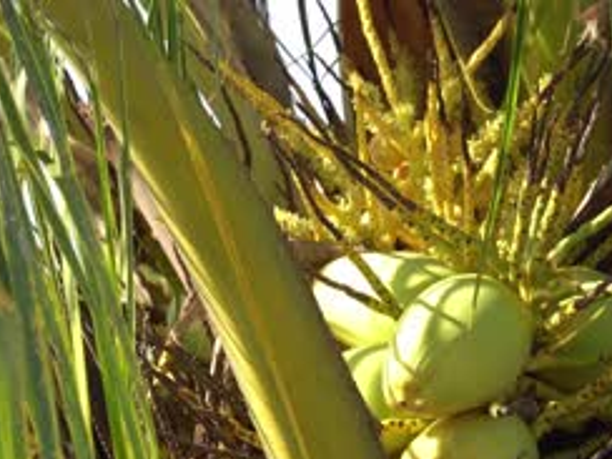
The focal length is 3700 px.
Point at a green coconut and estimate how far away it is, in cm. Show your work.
Position in the image: (457, 347)
Endpoints: (392, 405), (515, 297)
Span in the image = √((515 - 392)² + (405 - 297)²) = 164 px
Physical span ≈ 19.0 cm
Depth = focal length × physical span / span in the image = 3700 × 19.0 / 164 = 428.7 cm
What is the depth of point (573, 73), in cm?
462.9
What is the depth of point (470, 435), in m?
4.331
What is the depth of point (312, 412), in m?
4.112
